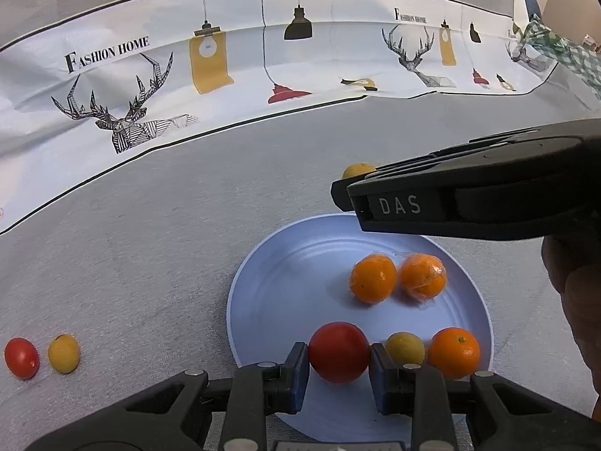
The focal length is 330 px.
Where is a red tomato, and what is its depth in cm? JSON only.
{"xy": [338, 349], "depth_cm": 14.3}
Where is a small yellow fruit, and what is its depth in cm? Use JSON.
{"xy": [63, 351], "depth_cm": 16.7}
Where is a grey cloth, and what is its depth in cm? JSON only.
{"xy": [130, 265], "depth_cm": 24.4}
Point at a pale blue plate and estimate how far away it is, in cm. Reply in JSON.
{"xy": [288, 287], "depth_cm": 25.9}
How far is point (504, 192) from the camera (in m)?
0.072
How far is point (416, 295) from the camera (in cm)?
26.5
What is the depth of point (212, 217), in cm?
29.5
